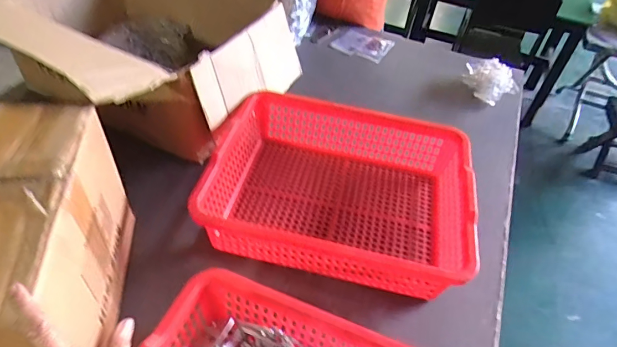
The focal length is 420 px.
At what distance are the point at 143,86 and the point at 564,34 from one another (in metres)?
2.307

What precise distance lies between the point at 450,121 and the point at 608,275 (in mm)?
1131

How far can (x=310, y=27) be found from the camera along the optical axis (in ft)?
4.319

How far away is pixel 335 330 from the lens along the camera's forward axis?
1.885 ft

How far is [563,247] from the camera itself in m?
1.769

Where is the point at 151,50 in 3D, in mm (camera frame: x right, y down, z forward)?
(-397, -311, 1049)

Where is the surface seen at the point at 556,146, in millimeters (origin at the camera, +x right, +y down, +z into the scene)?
(1436, -156, 2408)

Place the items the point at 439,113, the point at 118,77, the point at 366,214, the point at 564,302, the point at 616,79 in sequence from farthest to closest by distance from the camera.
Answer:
the point at 616,79 → the point at 564,302 → the point at 439,113 → the point at 366,214 → the point at 118,77

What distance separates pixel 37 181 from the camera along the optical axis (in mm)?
481

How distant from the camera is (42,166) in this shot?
0.496 m

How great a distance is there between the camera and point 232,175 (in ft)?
2.776

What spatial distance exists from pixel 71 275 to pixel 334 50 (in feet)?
3.347

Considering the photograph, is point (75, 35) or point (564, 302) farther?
point (564, 302)

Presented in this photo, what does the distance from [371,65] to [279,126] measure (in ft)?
1.640

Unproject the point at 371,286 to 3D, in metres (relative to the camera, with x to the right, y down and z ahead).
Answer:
(0.113, 0.202, 0.745)

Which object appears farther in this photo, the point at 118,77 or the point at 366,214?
the point at 366,214

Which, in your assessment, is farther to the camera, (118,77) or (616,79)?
(616,79)

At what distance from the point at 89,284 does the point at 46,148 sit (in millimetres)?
182

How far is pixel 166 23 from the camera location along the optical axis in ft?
3.830

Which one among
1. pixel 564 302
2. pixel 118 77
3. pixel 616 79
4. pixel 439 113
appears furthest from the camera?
pixel 616 79

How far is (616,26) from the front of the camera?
186.1cm

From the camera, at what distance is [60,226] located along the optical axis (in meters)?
0.472

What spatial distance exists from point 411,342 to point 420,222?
0.814 ft
